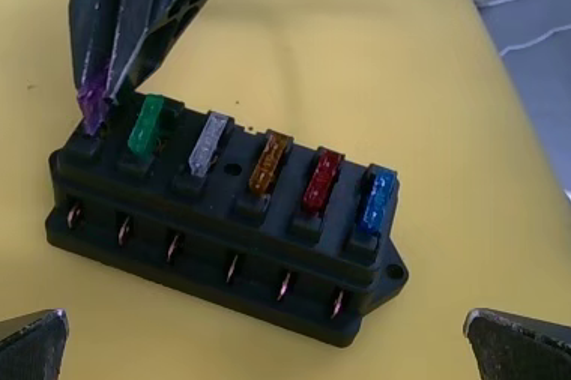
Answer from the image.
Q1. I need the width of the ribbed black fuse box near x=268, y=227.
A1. 5 cm

